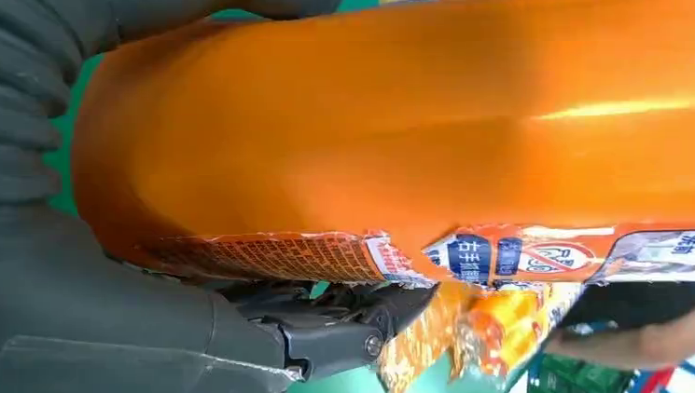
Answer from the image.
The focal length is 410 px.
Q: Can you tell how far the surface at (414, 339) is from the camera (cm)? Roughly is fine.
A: 46 centimeters.
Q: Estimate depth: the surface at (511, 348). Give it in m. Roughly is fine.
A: 0.52 meters.
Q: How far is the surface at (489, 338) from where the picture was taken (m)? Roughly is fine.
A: 0.45 meters.
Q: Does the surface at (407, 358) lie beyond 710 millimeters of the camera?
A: Nope.
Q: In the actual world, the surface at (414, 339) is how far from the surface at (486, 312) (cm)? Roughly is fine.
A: 9 centimeters.
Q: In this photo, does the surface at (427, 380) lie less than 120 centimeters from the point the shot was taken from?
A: Yep.
